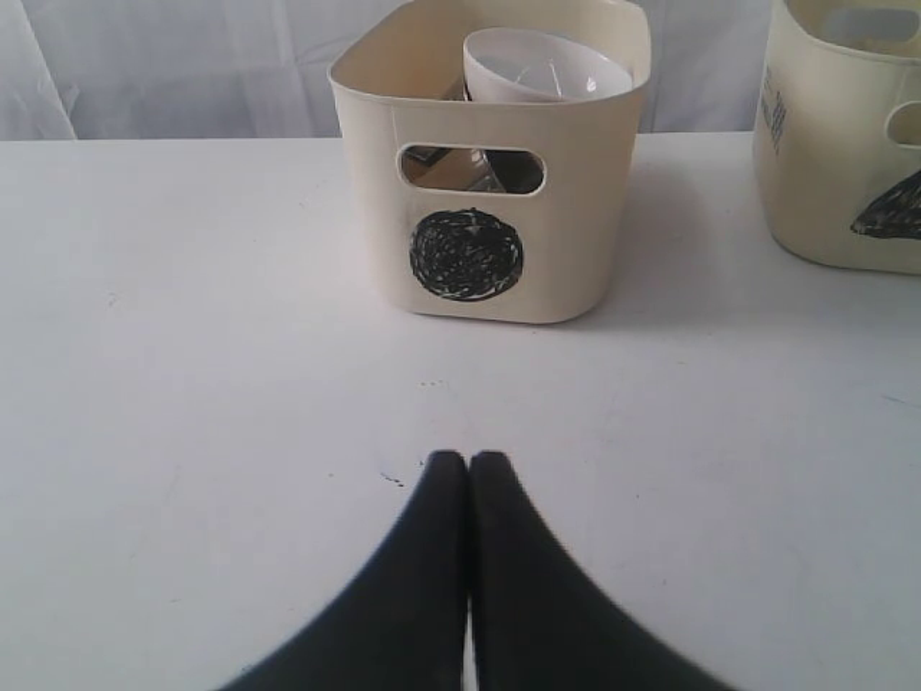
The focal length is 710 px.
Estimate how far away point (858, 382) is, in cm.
39.1
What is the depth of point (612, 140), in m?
0.37
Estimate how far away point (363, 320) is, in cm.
44.9
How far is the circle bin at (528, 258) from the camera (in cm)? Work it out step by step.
True size ≈ 15.4 cm
Edges: (348, 161), (629, 161)
Size in pixels = 629 - 348 = 281 px
Depth = focal length × true size / size in pixels = 710 × 15.4 / 281 = 38.9 cm
